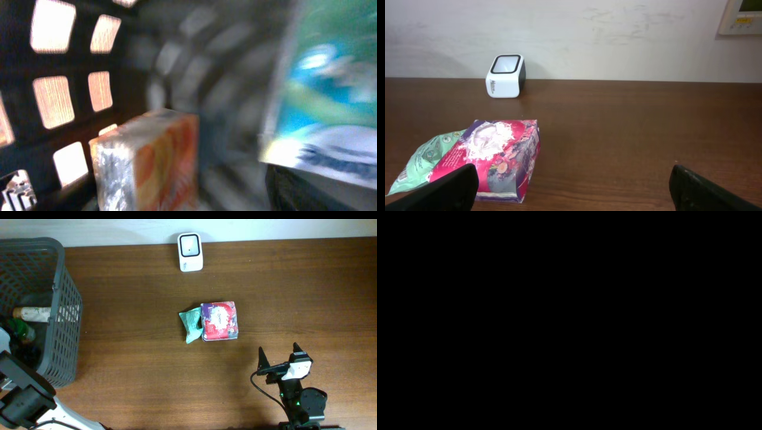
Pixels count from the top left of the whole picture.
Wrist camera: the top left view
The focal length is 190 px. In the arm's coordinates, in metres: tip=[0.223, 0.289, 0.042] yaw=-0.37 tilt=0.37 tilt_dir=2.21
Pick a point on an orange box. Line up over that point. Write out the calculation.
Orange box: pixel (147, 164)
Going straight down, the gripper lands at: (197, 157)
Gap right in the image: about -0.007 m
Gap up in the image: about 0.019 m (as if seen from straight overhead; perspective puts the point's pixel below the landing spot)
Image right, in the arm's axes = (cos(yaw), sin(yaw)) = (cos(-0.37), sin(-0.37)) = (0.932, -0.362)
Image up, in the arm's axes = (-sin(yaw), cos(yaw)) = (0.362, 0.932)
Move = gap right * image right + gap up * image up = -0.007 * (0.932, -0.362) + 0.019 * (0.362, 0.932) = (0.000, 0.020) m
New position = tip + move = (0.223, 0.289) + (0.000, 0.020) = (0.223, 0.309) m
Distance to move = sqrt(0.000^2 + 0.020^2) = 0.02000 m
Already lined up (within 0.02 m)? 0.02000 >= 0.02, so no
